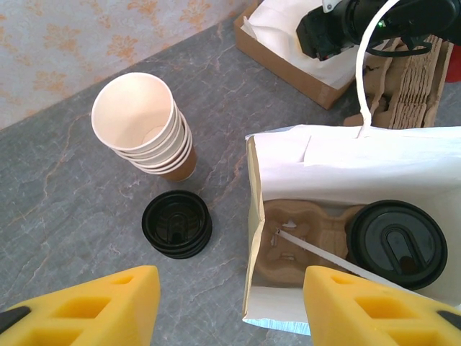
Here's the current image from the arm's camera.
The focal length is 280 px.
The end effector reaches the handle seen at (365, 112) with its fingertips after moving 7.6 cm right, 3.4 cm up and 9.2 cm forward.
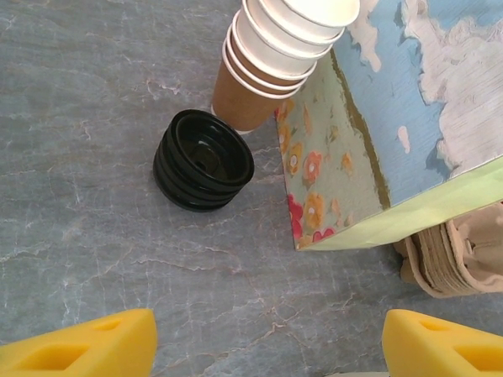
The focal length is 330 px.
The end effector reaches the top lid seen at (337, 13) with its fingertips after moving 5.0 cm right, 9.3 cm up and 21.8 cm forward.
